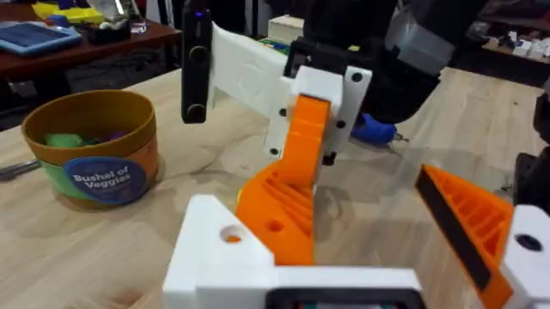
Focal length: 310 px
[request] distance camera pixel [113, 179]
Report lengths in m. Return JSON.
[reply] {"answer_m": 0.354}
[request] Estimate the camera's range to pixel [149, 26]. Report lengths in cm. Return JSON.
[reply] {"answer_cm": 149.2}
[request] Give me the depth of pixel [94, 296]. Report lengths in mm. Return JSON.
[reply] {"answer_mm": 298}
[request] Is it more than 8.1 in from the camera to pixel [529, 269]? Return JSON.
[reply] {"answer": false}
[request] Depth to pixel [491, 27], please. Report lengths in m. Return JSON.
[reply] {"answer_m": 1.737}
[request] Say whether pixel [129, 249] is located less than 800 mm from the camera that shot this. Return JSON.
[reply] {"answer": true}
